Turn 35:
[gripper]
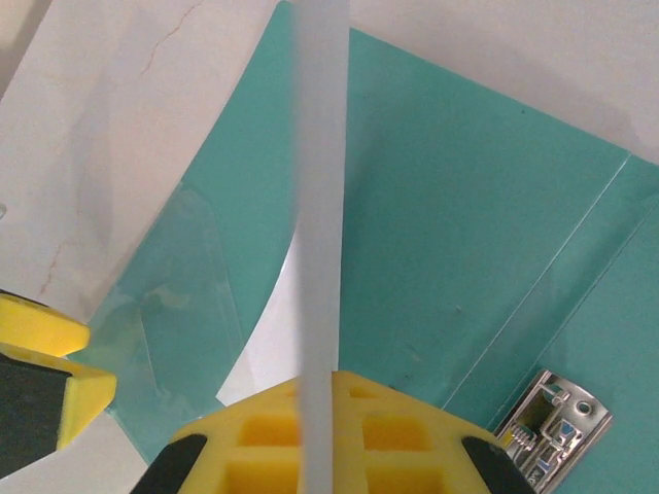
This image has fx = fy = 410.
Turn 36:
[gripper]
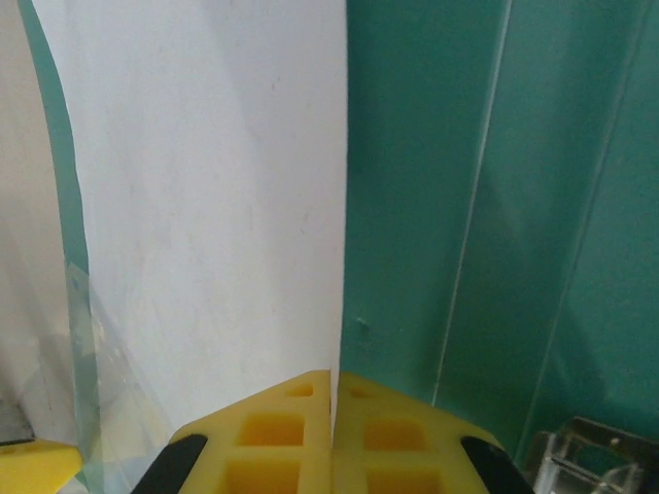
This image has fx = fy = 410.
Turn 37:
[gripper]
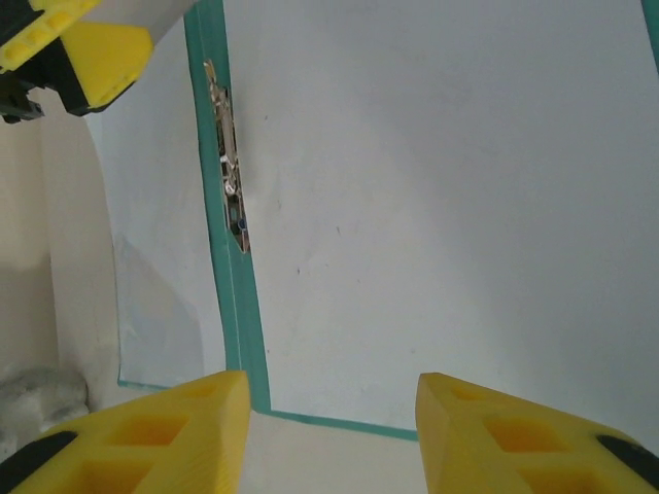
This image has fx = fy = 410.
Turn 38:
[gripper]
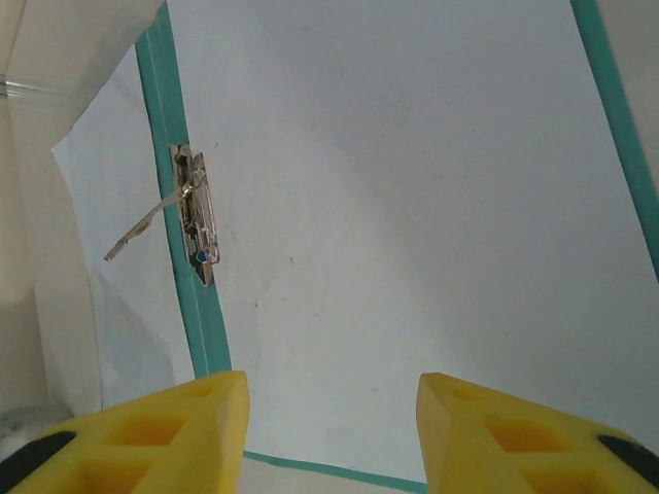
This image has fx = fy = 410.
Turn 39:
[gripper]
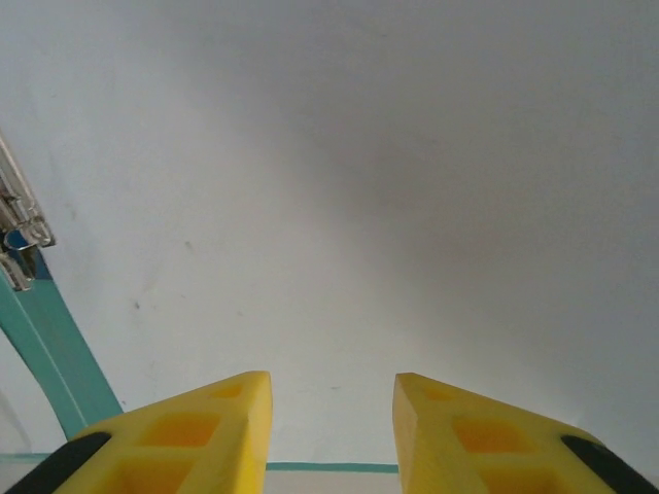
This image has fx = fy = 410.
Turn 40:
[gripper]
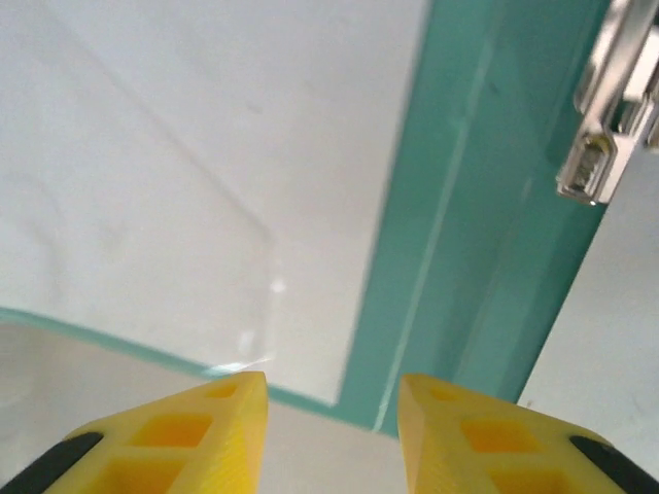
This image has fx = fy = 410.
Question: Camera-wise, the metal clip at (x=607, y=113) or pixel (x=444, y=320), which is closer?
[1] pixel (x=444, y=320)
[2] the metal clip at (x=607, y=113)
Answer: 2

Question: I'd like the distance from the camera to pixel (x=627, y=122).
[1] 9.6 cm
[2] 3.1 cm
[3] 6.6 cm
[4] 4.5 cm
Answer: 1

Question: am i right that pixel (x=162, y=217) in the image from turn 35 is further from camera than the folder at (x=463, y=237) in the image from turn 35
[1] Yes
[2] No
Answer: 1

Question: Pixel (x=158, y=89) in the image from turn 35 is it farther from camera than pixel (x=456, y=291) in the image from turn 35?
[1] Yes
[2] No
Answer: 1

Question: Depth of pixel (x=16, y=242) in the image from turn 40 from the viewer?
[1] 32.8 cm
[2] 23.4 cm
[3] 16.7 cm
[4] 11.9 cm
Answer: 2

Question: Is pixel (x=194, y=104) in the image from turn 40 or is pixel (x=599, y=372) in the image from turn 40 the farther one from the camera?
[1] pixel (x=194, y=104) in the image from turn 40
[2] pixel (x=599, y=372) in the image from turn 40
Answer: 1

